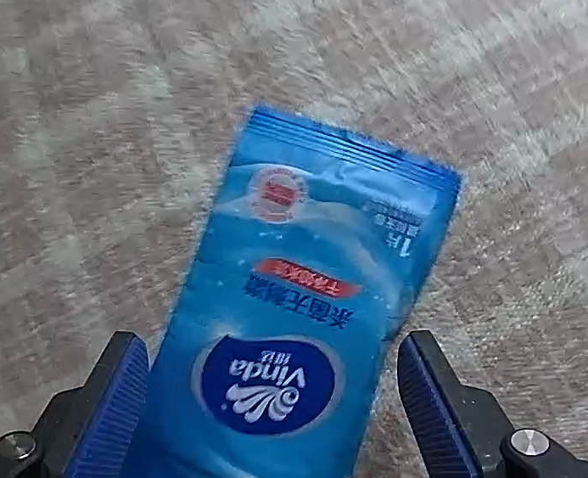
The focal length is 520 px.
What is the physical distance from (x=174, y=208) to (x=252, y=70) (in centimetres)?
5.7

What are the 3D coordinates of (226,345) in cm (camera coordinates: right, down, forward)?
(-1.9, 3.1, 15.0)

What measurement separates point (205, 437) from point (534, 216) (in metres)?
0.129

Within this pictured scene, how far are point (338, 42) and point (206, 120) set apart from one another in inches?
2.21

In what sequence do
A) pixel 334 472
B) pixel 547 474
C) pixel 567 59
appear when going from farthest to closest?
1. pixel 567 59
2. pixel 334 472
3. pixel 547 474

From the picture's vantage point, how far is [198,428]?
150 mm

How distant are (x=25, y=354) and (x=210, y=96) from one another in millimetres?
119

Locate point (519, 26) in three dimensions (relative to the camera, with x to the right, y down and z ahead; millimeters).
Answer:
(88, -80, 176)

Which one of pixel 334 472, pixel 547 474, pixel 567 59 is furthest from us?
pixel 567 59

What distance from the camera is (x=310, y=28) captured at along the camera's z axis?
0.183 meters

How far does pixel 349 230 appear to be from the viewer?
152 mm

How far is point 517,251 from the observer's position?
16.6 cm

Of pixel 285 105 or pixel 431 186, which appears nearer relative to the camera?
pixel 431 186

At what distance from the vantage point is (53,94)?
0.618 feet

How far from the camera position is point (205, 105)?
0.182 metres

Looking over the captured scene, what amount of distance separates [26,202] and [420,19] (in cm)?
16.6

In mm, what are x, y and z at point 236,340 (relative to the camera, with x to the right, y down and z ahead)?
(-17, 30, 150)

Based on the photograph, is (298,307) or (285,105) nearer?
(298,307)

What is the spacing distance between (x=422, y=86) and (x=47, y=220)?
146 mm

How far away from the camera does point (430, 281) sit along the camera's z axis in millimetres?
167

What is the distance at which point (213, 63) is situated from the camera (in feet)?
0.603

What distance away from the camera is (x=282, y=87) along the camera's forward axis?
180mm

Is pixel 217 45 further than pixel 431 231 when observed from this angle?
Yes
